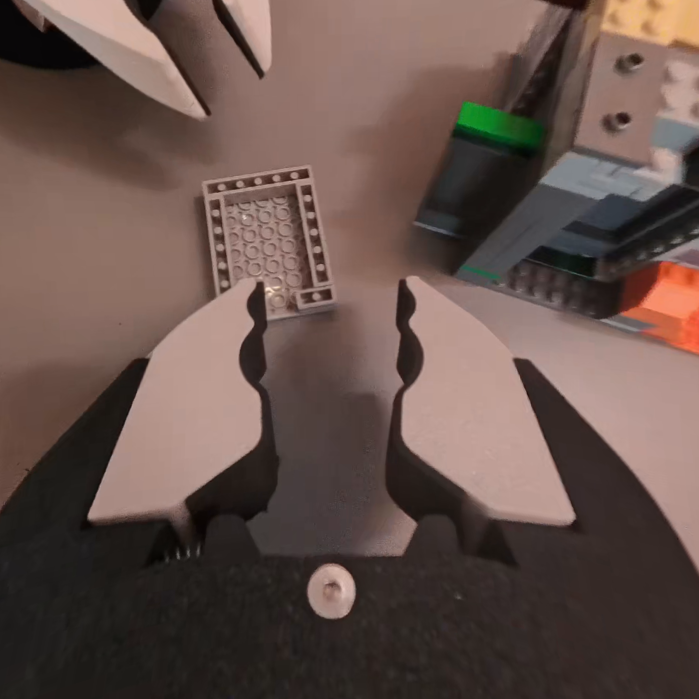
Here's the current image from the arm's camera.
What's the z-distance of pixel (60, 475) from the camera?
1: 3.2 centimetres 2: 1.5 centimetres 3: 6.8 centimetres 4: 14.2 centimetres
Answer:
3
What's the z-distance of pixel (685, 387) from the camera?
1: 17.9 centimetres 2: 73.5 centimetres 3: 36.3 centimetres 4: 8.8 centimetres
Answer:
1
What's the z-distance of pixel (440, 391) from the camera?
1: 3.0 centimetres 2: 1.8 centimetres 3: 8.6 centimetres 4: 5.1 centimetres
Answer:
3
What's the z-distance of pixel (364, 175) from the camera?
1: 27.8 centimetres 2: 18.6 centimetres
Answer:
2
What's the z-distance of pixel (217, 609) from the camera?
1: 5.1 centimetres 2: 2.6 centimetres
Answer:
1
